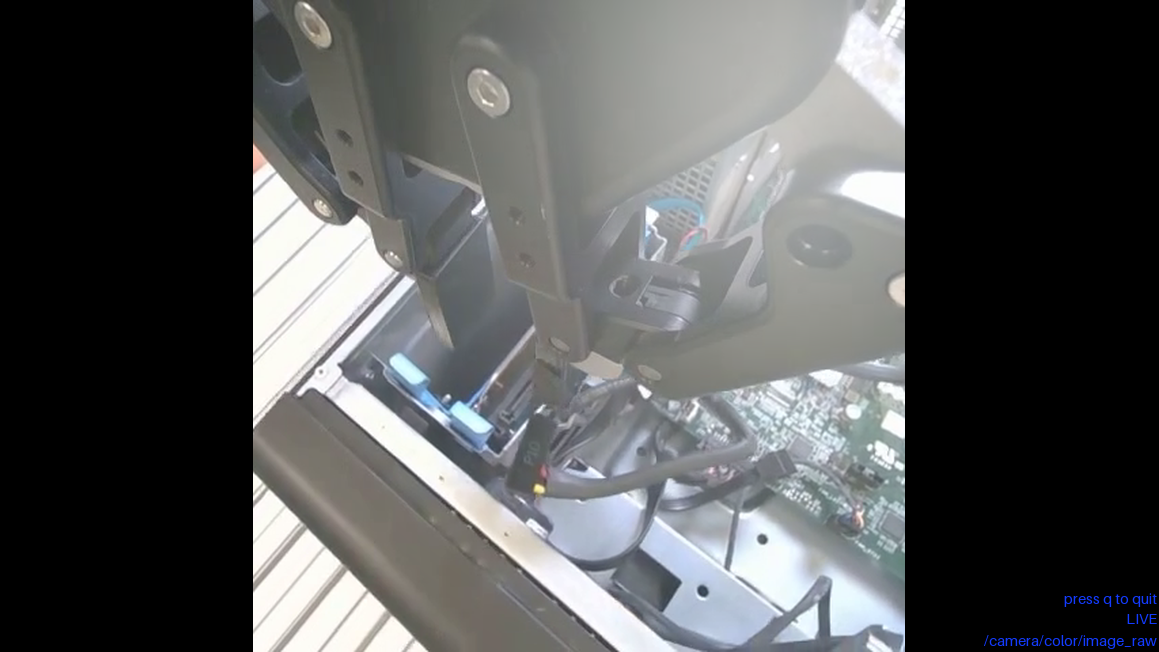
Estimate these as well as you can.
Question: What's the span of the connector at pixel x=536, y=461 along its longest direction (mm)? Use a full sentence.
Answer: Lengthwise, the connector at pixel x=536, y=461 comes in at around 23 millimeters.

